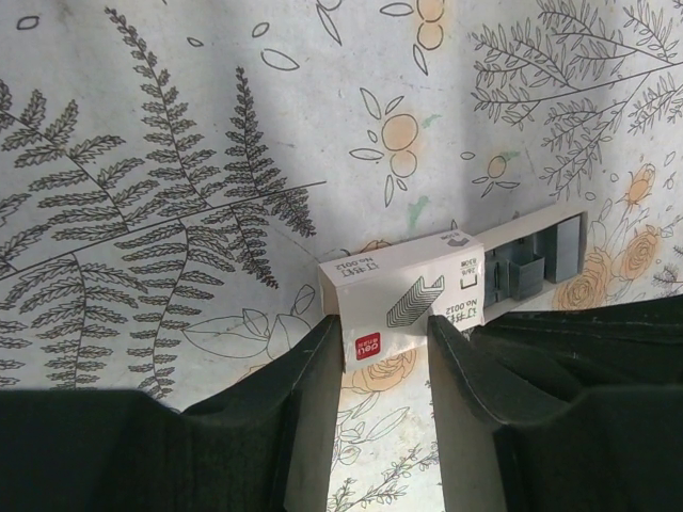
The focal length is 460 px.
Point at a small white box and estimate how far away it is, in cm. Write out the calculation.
Position in the image: (409, 282)
Opposite edges: (394, 246), (421, 344)
Span in pixels = √((421 − 394)² + (344 − 246)²) = 102 px
Actual span ≈ 3.4 cm
Depth = focal length × actual span ÷ span in pixels = 460 × 3.4 ÷ 102 = 15.3 cm
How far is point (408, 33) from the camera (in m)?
0.131
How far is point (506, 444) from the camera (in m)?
0.053
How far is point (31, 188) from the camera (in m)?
0.101
